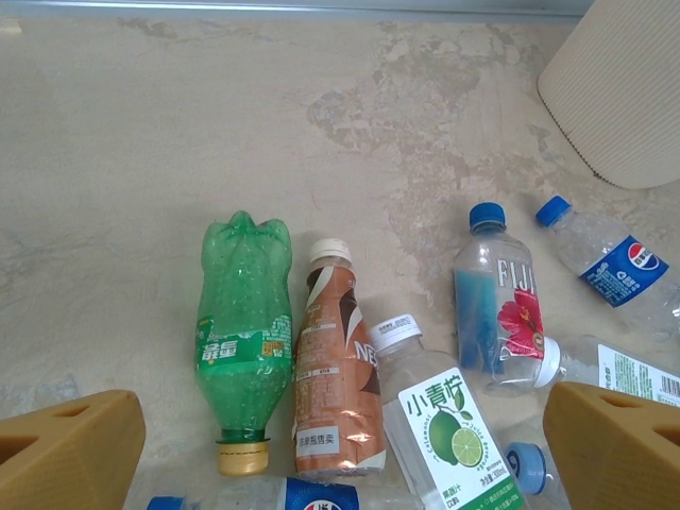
(1) Should I tell a person facing the camera to turn to their right from the lime-labelled bottle seen at (449, 457) to find the green bottle seen at (244, 363)?
Solution: Yes
(2) In a depth visualization where nearer surfaces are drawn brighter, which would appear brighter, the green bottle seen at (244, 363) or the Pepsi-labelled bottle seen at (635, 282)?
Solution: The green bottle
(3) Starting from the middle of the photo, should the arm slide right or left to avoid the lime-labelled bottle seen at (449, 457)?
Solution: Left
(4) If one person said the Pepsi-labelled bottle seen at (635, 282) is left of the green bottle seen at (244, 363) and another said the green bottle seen at (244, 363) is left of the Pepsi-labelled bottle seen at (635, 282), which claim would be right, the second claim or the first claim?
Solution: The second claim
(5) To get the Pepsi-labelled bottle seen at (635, 282) out of the picture by the shortest sideways route, do I slide it right or left?
Solution: Right
(6) Suppose the picture is drawn on a screen starting at its top row. Which shows up first, the lime-labelled bottle seen at (449, 457) or the Pepsi-labelled bottle seen at (635, 282)?
Solution: The Pepsi-labelled bottle
